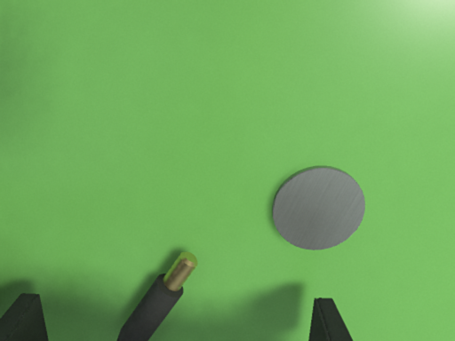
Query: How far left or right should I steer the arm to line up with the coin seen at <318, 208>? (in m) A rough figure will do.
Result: right 0.04 meters
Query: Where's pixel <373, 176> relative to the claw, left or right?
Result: right
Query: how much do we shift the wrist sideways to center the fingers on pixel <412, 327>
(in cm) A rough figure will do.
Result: right 7 centimeters
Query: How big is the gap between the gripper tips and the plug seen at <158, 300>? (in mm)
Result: approximately 8 millimeters
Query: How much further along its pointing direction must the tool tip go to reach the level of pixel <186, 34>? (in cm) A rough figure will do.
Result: approximately 1 centimeter
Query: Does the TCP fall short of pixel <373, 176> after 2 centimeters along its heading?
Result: no
